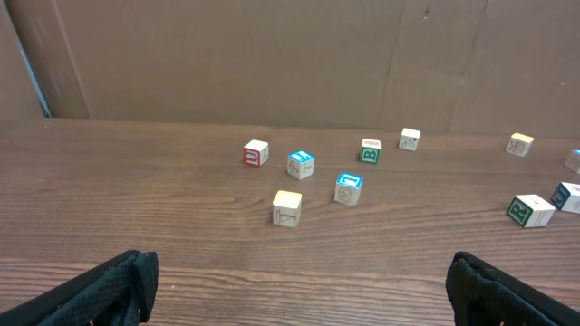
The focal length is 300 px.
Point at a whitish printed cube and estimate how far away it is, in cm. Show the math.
Location: (530, 211)
Endpoints: (521, 224), (540, 196)
Size in pixels = sqrt((540 - 521)^2 + (224 - 196)^2) = 34 px
Physical size: about 4.3 cm
Depth = focal length * physical size / size in pixels = 300 * 4.3 / 34 = 37.9 cm
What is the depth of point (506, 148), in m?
0.56
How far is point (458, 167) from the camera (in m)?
0.50
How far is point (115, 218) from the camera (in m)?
0.36
